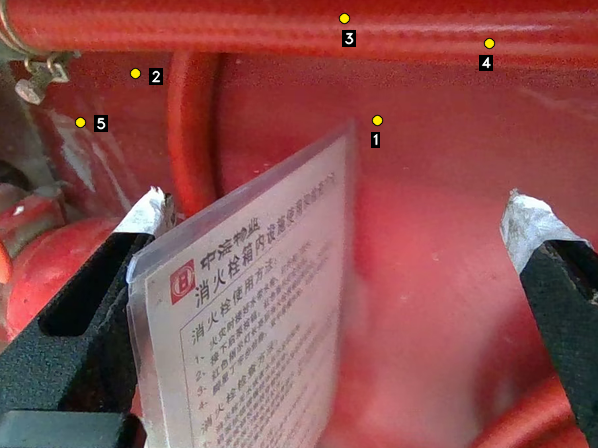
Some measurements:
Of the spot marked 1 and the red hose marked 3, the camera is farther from the spot marked 1.
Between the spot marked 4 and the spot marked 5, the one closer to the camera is the spot marked 4.
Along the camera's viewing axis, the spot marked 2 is 255 mm out.
